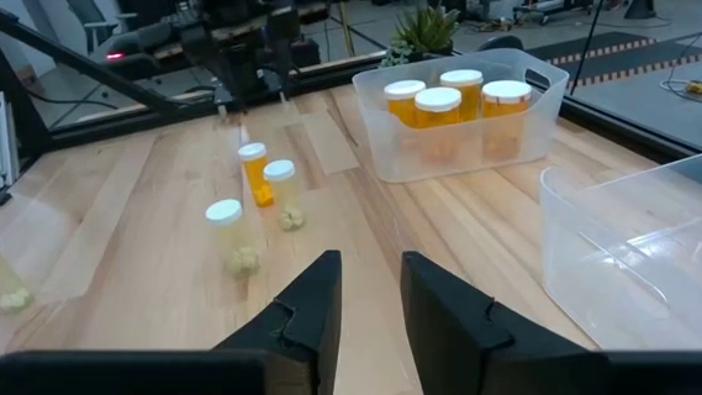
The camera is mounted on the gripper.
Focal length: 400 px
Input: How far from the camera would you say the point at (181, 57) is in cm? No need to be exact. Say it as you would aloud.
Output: thirty-nine centimetres
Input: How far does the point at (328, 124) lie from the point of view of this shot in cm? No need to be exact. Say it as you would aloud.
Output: fifty-seven centimetres
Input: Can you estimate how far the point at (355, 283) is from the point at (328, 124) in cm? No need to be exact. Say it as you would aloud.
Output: thirty-three centimetres
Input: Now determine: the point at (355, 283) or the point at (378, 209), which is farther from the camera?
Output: the point at (378, 209)
